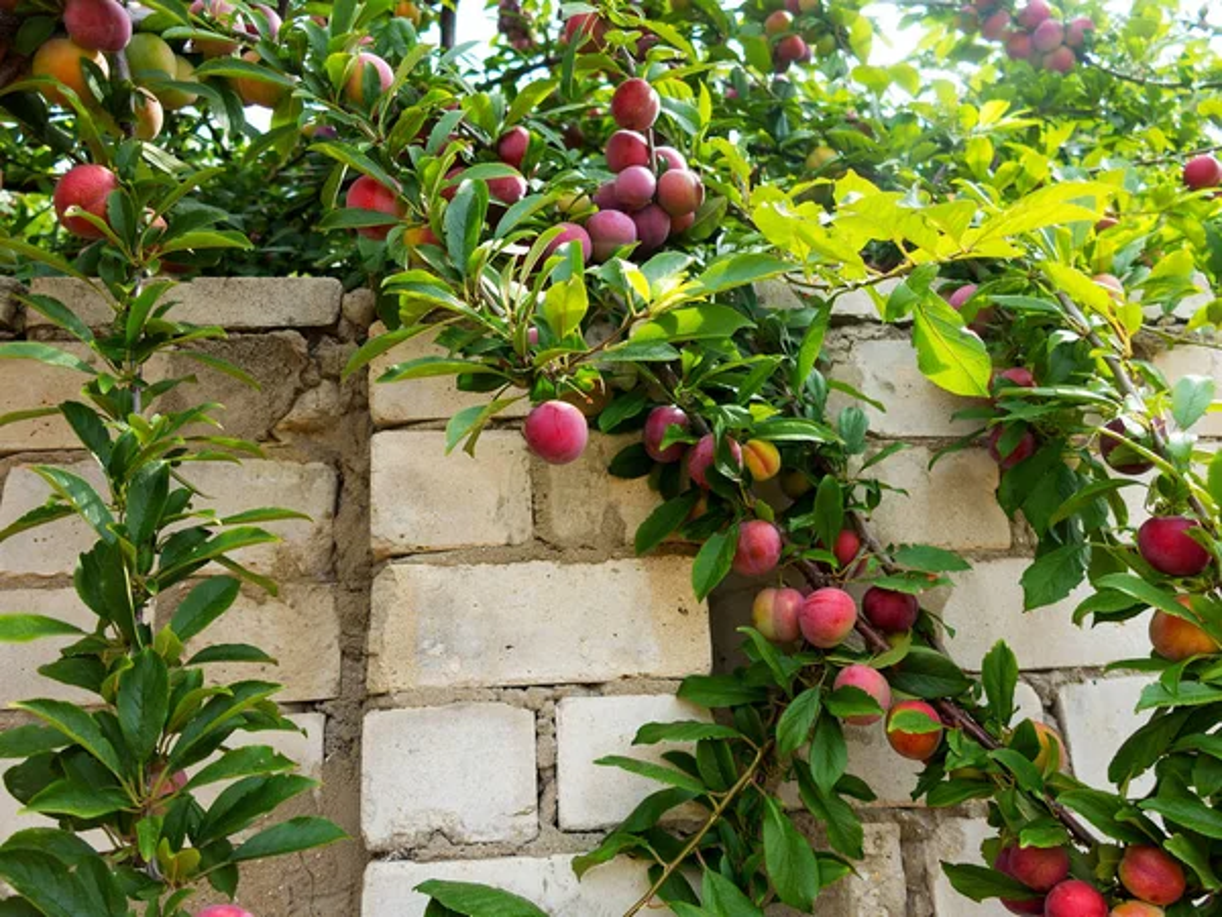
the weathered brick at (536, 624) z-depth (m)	1.27
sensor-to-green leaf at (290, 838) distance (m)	1.09
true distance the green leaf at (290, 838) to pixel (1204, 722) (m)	0.59
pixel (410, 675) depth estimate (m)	1.24
